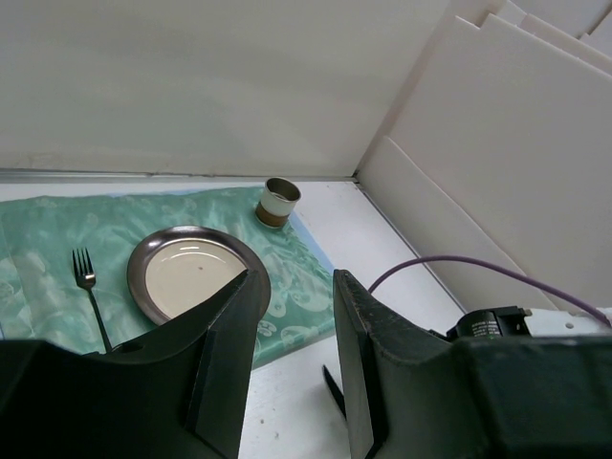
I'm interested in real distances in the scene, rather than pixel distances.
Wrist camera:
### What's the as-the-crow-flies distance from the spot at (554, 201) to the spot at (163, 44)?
78.6cm

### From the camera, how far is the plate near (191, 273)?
59.8cm

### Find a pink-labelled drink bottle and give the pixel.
not visible

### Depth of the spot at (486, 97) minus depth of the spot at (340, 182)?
-22.3cm

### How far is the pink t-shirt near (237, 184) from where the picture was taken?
can't see any pink t-shirt

